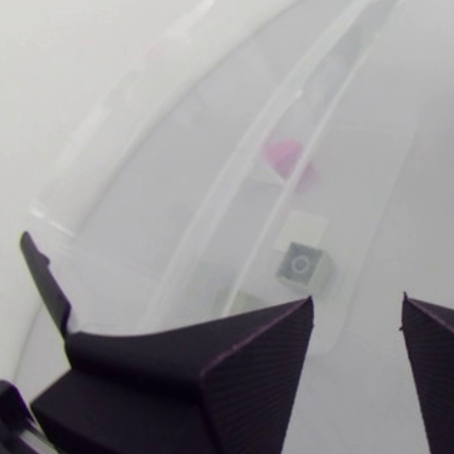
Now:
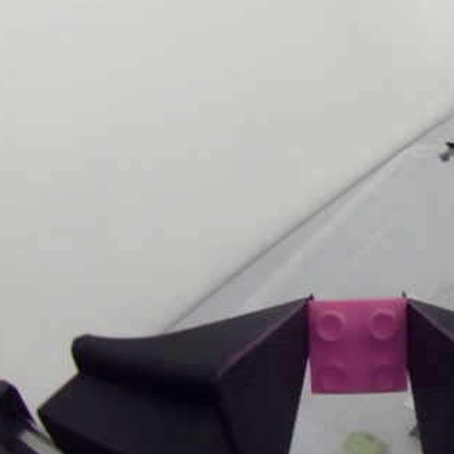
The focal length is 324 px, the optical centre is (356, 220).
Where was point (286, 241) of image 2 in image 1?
[155, 131]
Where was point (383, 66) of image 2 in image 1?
out of view
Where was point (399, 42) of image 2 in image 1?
out of view
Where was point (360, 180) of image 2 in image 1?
[226, 58]
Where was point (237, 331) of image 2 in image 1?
on the gripper
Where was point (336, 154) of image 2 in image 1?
[195, 35]
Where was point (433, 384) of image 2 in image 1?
on the gripper
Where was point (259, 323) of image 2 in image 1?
on the gripper
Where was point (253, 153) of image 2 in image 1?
[110, 50]
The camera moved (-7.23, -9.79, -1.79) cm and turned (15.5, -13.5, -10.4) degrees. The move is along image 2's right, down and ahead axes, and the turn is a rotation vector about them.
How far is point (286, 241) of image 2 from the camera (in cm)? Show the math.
Same point in image 1: (155, 131)
Lens distortion: too large to triangulate
Depth by eye: about 55.5 cm
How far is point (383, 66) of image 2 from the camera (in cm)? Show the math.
Same point in image 1: out of view, so can't triangulate
Depth by eye: about 57.8 cm
